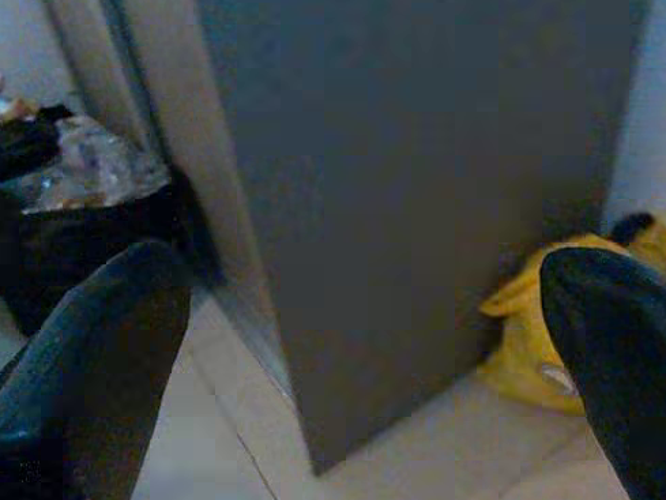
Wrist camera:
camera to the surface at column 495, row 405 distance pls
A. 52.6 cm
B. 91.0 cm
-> B
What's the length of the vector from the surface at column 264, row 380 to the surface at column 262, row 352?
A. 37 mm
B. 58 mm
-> B
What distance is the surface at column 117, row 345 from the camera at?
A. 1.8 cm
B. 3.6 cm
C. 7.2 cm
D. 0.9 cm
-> C
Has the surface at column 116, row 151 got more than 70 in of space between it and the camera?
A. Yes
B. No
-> B
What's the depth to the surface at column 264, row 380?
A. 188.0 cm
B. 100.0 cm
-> B
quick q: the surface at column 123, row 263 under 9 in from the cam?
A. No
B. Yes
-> B
